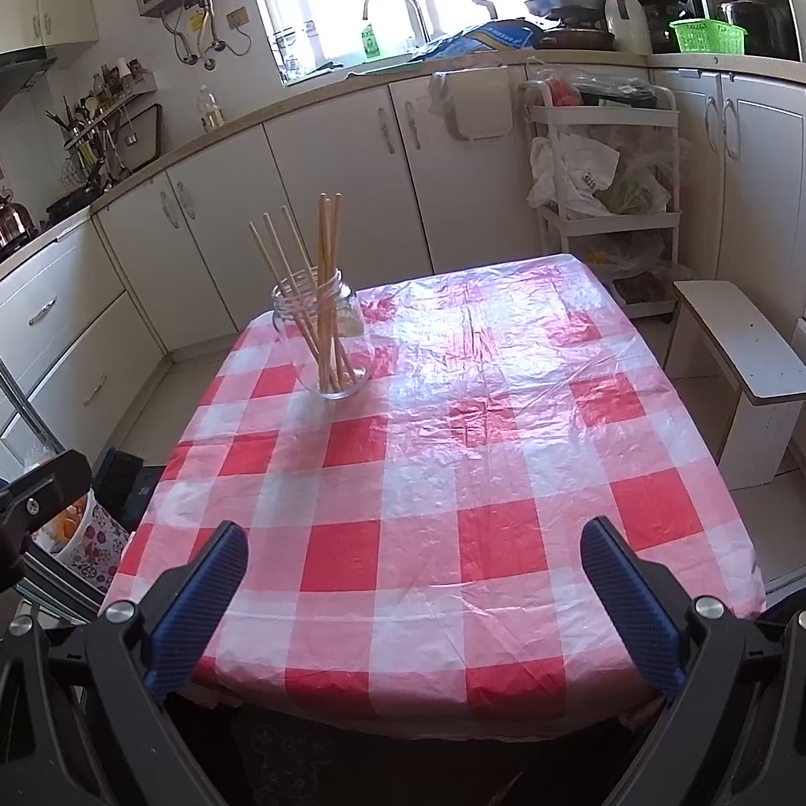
Explaining to a person looking back at the camera: is the white stool at [718, 320] on their right or left relative to the jar at [320, 326]? left
If the jar at [320, 326] were pushed straight away from the white stool at [718, 320], which way would it move from the camera's view, left or right? left
Suppose a leash fixed at the camera lets a toy go as far as the jar at [320, 326] at most. Could the toy get to the white stool at [718, 320]? no
